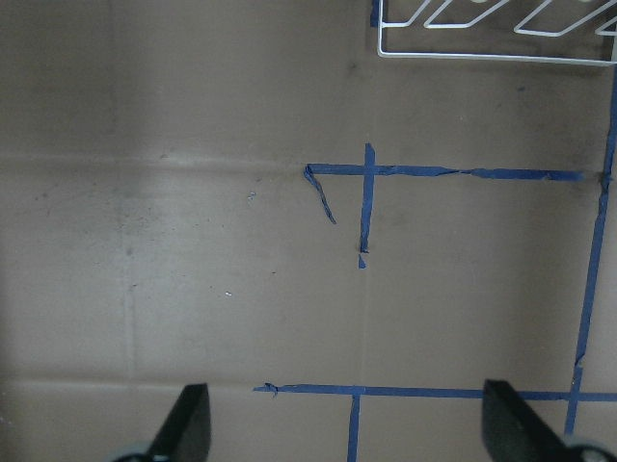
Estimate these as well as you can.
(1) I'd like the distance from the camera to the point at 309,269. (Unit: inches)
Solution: Maybe 18.5 in.
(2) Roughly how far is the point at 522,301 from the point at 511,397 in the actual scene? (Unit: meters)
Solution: approx 0.384 m
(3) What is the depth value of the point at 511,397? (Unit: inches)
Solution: 5.1 in.
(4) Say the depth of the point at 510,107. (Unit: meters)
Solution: Depth: 0.439 m.
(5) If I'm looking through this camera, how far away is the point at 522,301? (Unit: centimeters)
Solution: 47.5 cm, roughly.
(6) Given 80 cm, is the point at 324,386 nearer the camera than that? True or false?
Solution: true
